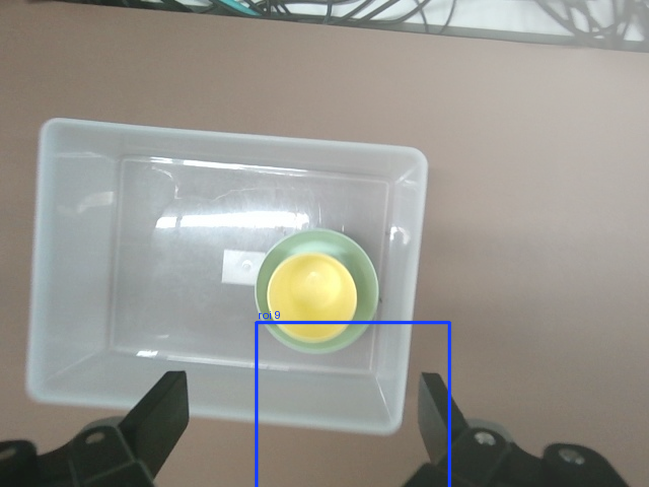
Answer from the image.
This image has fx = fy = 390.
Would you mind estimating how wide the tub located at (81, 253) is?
About 0.321 metres

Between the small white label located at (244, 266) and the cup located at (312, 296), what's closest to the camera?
The cup

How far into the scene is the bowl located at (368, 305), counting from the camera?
About 0.372 metres

